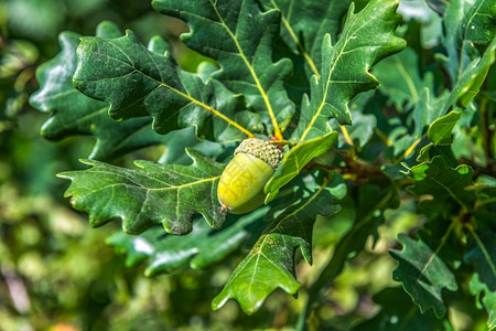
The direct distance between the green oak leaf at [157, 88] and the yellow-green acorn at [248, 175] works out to 2 inches.
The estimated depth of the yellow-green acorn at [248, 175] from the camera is 12 inches.
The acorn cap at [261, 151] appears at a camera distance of 13 inches.
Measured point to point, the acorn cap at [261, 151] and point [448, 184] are 3 inches apart.
